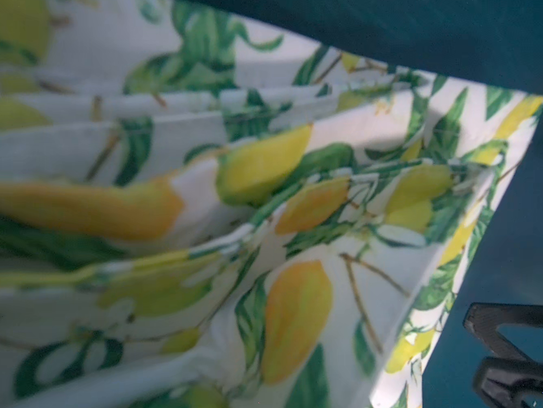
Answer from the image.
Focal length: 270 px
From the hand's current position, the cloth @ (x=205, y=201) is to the left.
